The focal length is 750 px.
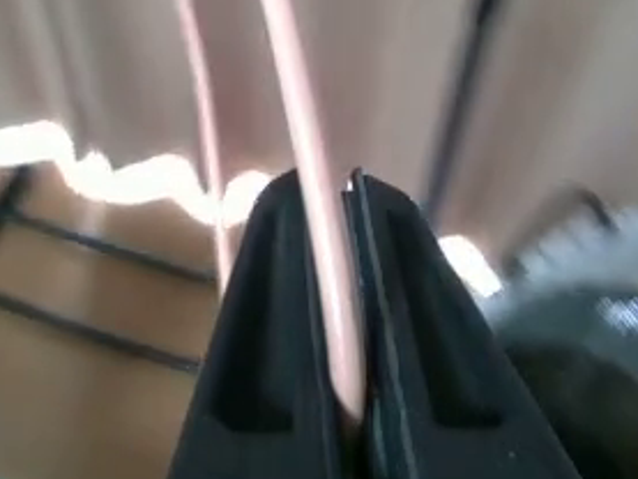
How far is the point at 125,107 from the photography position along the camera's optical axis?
4.160 ft

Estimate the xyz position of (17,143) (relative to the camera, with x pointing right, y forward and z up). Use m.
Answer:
(-0.587, 1.428, 0.186)

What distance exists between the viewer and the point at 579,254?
2.759 ft

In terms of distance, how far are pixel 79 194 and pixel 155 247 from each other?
0.195 m

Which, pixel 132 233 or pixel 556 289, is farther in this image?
pixel 132 233

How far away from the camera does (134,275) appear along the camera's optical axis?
1.299m

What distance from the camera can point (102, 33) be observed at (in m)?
1.138

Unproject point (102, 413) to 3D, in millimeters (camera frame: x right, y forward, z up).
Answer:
(-341, 1171, -275)

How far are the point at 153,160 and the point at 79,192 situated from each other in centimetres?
15.6

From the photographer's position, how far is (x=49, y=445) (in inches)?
44.92

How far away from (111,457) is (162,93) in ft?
1.926

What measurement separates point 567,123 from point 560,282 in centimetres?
26.3

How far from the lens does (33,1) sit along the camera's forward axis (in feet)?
3.610

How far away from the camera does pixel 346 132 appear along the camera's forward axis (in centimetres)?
117.0

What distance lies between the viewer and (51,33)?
1.145m

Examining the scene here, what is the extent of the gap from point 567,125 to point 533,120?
4.5cm

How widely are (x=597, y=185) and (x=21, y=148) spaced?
1036 mm

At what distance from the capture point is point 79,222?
135.2 cm

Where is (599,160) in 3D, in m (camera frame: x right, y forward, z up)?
(0.388, 1.058, 0.110)
